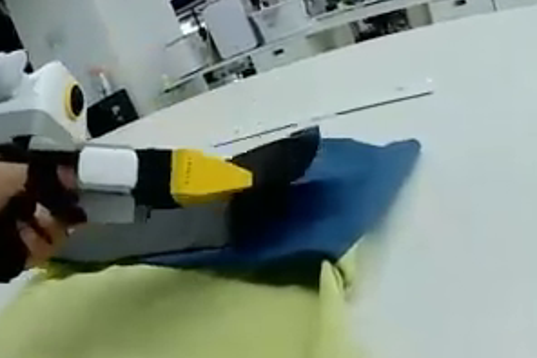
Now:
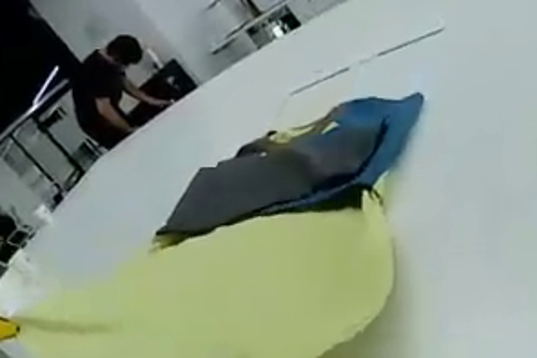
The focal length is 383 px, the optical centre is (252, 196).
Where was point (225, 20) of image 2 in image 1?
[185, 60]
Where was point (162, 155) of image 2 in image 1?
hidden
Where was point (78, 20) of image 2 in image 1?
[42, 28]
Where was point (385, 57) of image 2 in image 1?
[349, 117]
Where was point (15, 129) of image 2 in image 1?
out of view
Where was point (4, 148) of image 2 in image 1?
out of view
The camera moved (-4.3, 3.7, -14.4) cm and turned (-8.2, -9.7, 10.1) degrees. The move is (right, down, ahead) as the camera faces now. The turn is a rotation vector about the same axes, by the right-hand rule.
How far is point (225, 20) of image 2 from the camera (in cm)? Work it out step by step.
Match in image 1: (185, 60)
Lens distortion: too large to triangulate
Depth ≈ 261.0 cm
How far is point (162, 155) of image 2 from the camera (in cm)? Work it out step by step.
Match in image 1: hidden, so can't triangulate
Depth ≈ 95.0 cm
